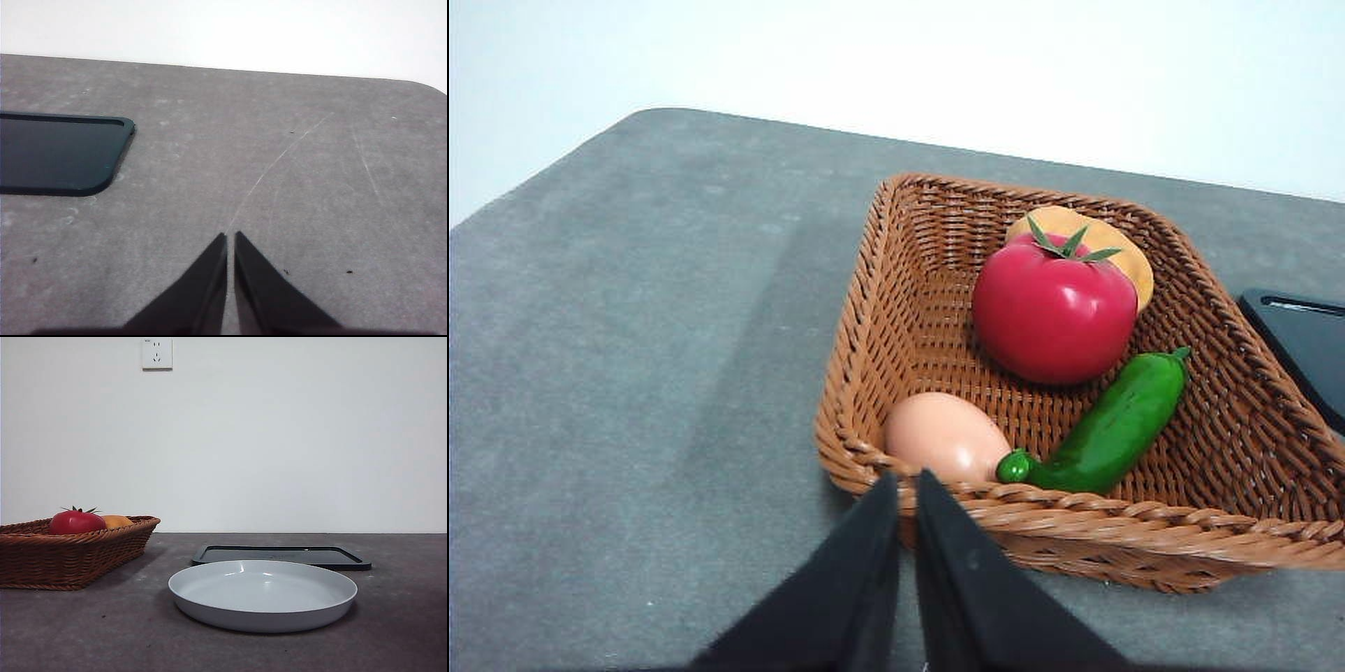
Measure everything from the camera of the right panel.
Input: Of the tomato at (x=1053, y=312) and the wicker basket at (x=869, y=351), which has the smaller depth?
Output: wicker basket
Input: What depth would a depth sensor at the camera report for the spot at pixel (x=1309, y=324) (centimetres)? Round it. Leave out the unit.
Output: 45
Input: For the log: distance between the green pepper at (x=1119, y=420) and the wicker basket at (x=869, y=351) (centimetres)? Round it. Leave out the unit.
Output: 11
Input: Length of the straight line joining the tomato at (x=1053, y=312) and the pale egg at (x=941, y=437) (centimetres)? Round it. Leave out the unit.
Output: 10
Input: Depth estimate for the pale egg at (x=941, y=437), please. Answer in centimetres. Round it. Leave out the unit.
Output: 24
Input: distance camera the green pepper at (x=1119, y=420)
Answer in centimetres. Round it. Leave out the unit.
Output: 28
